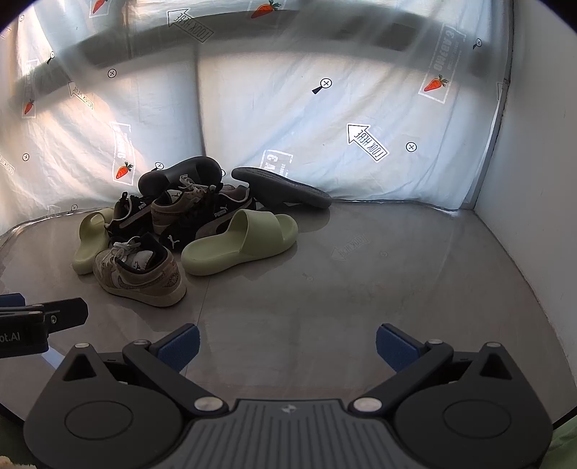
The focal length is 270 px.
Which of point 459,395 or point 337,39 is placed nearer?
point 459,395

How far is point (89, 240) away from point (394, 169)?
0.844 metres

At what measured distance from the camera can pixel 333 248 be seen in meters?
0.592

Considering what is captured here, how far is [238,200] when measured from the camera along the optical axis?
24.67 inches

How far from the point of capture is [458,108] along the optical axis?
0.545m

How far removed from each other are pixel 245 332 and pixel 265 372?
0.267 feet

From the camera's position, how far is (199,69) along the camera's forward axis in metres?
0.513

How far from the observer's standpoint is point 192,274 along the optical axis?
1.660 feet

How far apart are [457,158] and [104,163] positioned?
1.084 m

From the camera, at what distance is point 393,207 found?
0.744m

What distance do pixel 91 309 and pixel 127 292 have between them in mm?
106

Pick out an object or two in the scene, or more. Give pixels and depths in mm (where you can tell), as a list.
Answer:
- tan sneaker [141, 271]: 407 mm
- pale green slide [242, 242]: 555 mm
- white wall [534, 180]

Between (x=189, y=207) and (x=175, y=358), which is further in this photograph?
(x=189, y=207)

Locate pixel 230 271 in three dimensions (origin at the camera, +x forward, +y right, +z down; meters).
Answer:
(0.529, -0.114, 0.020)

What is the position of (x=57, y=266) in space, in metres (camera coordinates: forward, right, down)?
(0.530, -0.618, 0.013)

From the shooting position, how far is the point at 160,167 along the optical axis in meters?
0.705

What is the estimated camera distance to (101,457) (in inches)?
1.27

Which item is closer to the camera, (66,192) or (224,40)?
(224,40)
